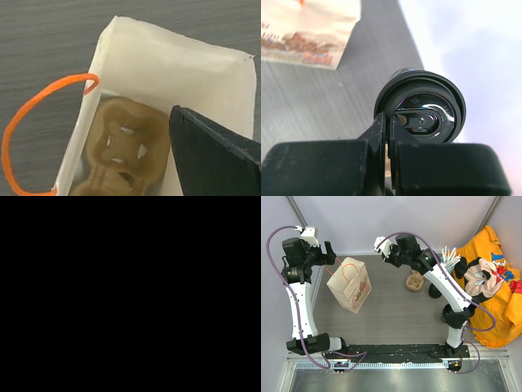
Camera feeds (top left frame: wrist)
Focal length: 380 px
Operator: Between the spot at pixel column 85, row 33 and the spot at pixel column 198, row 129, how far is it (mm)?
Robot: About 476 millimeters.
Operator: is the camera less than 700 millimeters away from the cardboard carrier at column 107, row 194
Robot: Yep.
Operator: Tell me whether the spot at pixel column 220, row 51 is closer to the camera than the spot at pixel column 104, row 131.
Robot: Yep.
